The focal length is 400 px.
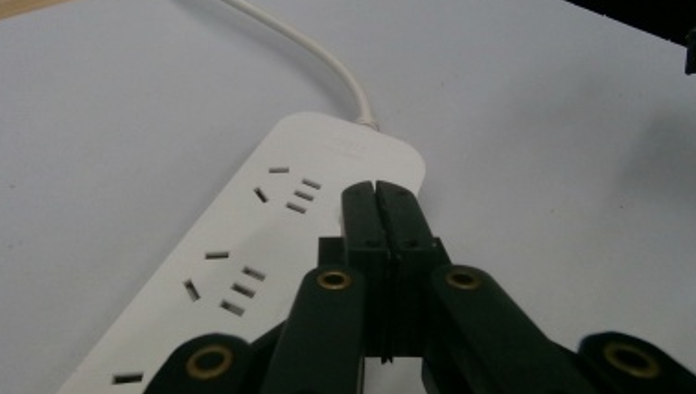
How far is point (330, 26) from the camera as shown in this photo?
0.912 feet

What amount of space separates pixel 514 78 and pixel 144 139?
8.79 inches

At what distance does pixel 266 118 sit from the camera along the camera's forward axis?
0.21 metres

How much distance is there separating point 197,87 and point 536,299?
20.3 centimetres

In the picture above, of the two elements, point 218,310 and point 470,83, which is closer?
point 218,310

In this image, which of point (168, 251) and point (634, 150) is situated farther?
point (634, 150)

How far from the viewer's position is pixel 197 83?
227 mm

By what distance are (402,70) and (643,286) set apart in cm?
16.9

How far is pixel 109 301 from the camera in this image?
0.15 m

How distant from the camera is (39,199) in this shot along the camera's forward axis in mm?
170

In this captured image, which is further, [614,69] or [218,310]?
[614,69]

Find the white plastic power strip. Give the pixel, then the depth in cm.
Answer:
[247,249], 13.1 cm

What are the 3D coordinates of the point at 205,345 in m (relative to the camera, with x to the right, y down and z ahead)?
(-0.022, 0.022, 0.059)

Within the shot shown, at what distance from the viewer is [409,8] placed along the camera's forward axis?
0.30 m

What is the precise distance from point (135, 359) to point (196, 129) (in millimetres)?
128

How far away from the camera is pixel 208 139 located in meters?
0.20

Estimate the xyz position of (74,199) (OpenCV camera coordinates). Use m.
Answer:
(-0.121, 0.001, 0.171)

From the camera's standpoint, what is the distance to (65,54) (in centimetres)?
23.4
